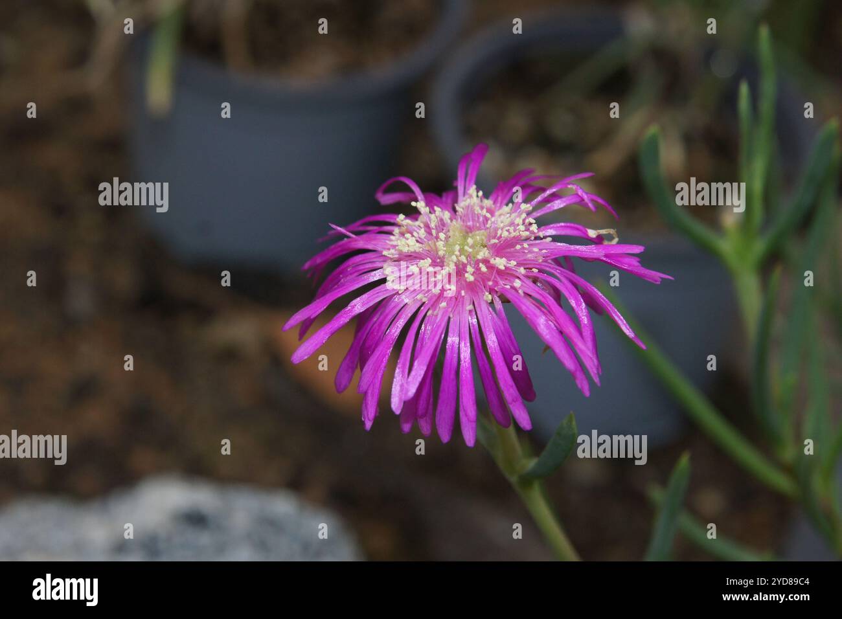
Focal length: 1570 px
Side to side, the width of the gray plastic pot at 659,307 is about 109 mm.
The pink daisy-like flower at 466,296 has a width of 46 mm.
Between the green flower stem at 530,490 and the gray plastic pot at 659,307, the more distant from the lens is the gray plastic pot.
